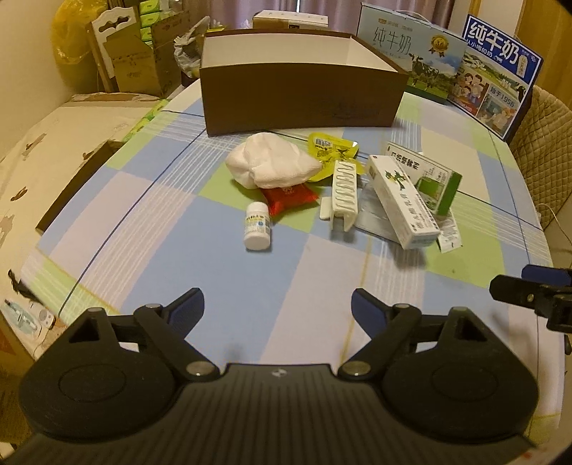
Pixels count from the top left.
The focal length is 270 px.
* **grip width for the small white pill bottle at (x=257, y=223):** 1 inch
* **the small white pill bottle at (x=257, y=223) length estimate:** 2 inches
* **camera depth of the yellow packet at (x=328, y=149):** 15 inches
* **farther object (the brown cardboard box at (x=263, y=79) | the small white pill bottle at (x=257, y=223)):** the brown cardboard box
